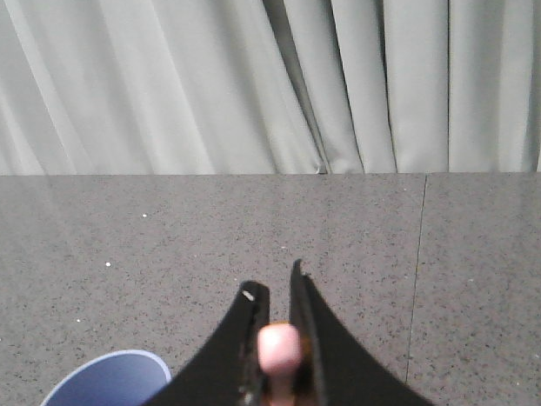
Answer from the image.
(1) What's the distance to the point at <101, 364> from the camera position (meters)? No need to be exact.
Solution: Roughly 0.27 meters.
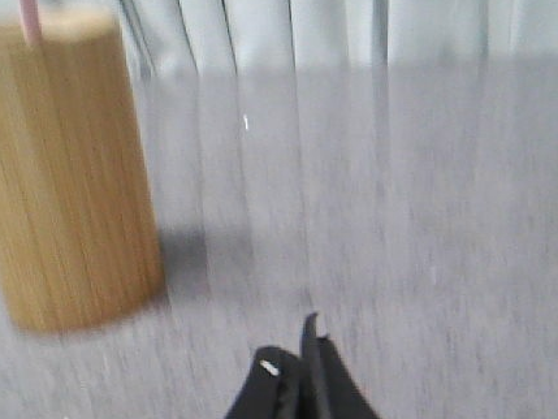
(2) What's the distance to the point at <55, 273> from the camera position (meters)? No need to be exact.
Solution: Roughly 0.29 meters.
